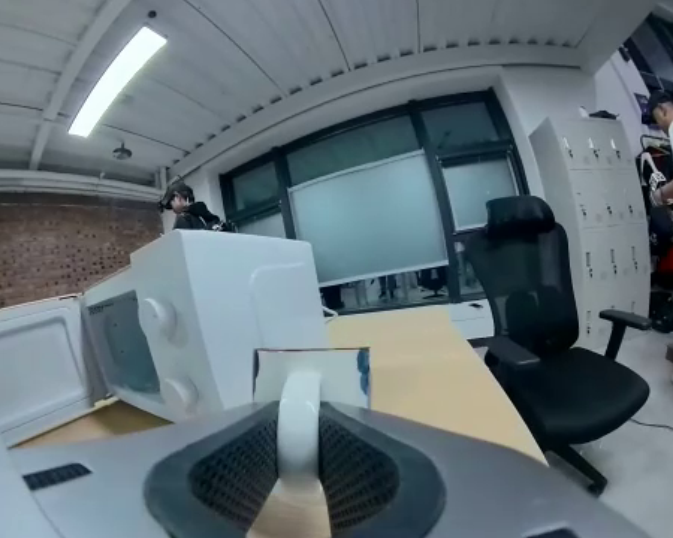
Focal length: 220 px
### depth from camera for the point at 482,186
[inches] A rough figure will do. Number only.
88

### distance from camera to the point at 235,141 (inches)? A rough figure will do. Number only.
94

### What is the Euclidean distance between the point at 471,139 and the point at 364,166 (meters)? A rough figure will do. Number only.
1.24

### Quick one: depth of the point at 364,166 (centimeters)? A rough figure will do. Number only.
252

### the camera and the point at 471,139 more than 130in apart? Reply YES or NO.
NO

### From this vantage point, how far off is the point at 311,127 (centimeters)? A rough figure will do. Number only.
246

